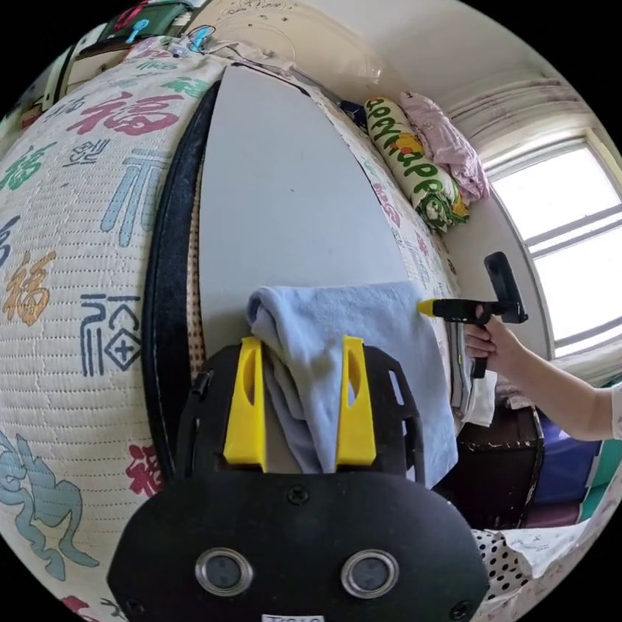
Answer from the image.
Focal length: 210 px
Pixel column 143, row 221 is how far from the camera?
around 18.9 centimeters

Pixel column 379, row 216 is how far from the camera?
around 59.5 centimeters

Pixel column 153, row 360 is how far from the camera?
around 15.6 centimeters

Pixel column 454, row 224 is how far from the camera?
around 150.2 centimeters

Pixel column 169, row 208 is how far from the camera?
around 20.8 centimeters

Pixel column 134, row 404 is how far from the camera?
around 13.5 centimeters

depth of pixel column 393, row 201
around 92.5 centimeters

